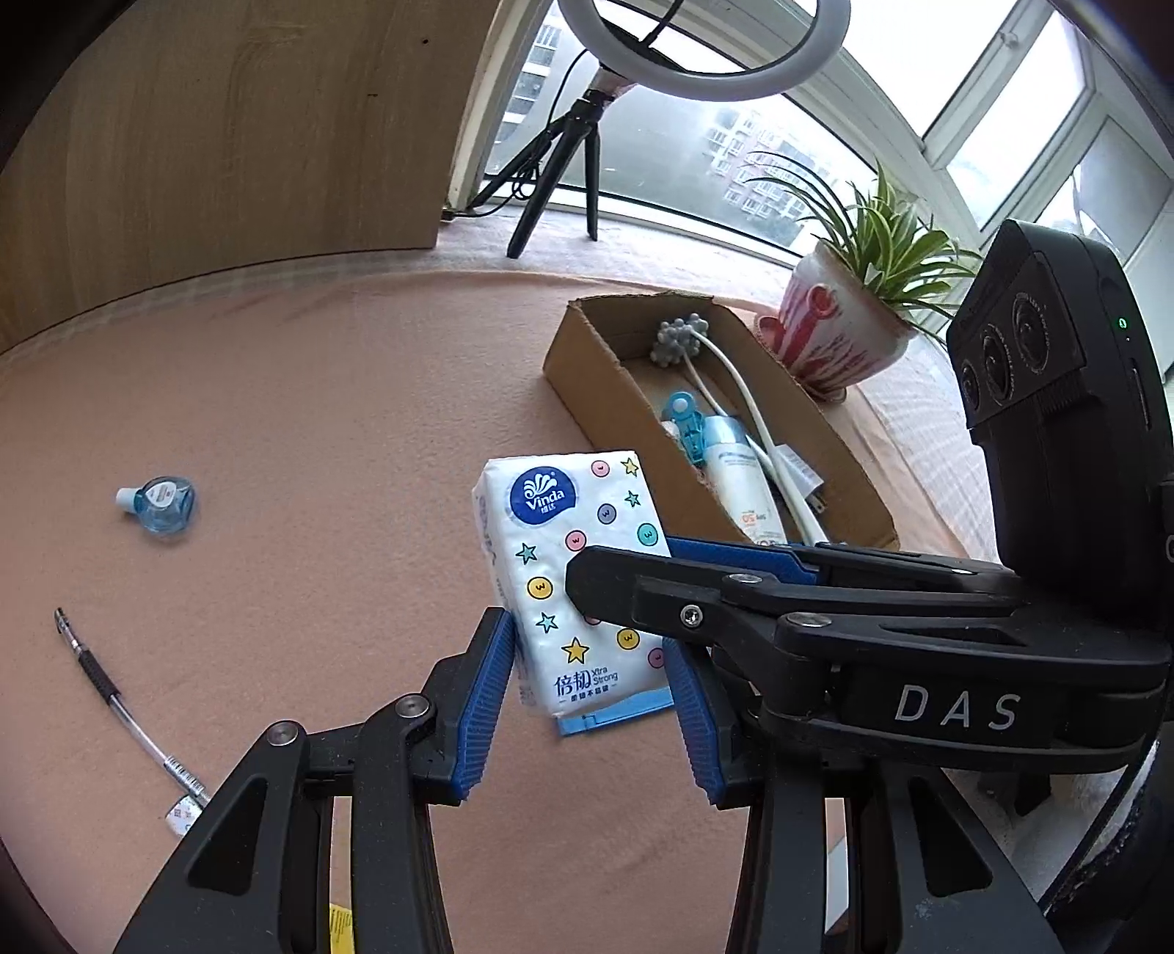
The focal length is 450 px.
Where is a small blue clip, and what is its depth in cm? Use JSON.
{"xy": [682, 412], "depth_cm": 29.9}
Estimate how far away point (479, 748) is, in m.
0.076
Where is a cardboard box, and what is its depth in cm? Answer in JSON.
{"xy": [596, 365], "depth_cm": 26.2}
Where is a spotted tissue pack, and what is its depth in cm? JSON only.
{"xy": [540, 508], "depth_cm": 11.8}
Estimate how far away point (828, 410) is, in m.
0.470
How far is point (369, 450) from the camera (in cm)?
23.3
